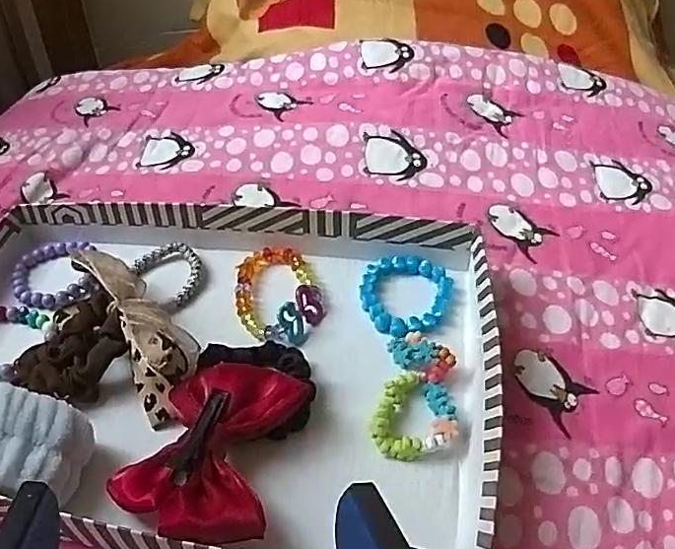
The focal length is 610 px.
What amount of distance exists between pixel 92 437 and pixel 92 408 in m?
0.04

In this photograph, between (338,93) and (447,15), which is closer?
(338,93)

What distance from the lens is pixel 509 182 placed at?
46.7 centimetres

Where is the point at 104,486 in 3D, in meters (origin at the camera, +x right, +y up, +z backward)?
(-0.111, -0.104, -0.268)

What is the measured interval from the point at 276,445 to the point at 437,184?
259 millimetres

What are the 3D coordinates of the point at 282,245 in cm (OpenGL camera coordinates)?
(-3.6, 1.9, -39.8)

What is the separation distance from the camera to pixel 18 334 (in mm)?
346

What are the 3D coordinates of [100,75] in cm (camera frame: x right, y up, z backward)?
(-25.1, 22.7, -61.2)

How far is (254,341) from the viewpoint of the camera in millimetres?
344

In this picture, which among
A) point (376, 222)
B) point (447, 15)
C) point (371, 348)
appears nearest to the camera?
point (371, 348)

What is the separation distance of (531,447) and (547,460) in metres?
0.01

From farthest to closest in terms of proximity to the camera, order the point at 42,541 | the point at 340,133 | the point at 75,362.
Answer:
the point at 340,133
the point at 75,362
the point at 42,541

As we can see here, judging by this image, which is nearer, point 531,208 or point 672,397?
point 672,397

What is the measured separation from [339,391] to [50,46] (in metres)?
0.76

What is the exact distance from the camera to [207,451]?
0.841ft

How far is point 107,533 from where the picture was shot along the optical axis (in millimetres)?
219

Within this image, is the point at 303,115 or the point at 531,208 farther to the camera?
the point at 303,115

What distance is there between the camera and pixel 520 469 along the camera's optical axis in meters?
0.28

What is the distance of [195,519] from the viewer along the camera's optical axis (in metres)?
0.22

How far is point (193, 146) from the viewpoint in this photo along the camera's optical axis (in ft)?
1.67

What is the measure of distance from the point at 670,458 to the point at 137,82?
583mm

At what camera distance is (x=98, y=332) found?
32.6 cm

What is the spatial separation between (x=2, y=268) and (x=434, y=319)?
0.965 ft
